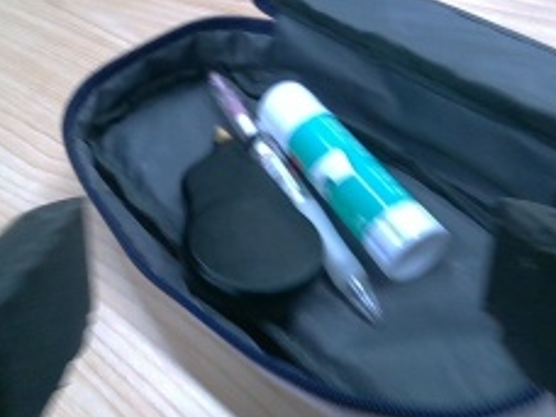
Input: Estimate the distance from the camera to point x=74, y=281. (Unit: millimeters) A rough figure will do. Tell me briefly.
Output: About 81 millimetres.
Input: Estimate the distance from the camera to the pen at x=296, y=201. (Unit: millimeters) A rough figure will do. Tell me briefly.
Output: About 210 millimetres.
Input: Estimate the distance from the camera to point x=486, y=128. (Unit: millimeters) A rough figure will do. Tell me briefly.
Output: About 190 millimetres.
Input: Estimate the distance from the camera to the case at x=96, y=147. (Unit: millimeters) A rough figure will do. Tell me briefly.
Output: About 227 millimetres.
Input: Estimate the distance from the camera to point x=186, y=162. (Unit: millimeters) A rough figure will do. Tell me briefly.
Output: About 235 millimetres.
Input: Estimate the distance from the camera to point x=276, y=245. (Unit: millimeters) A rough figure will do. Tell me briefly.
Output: About 191 millimetres.
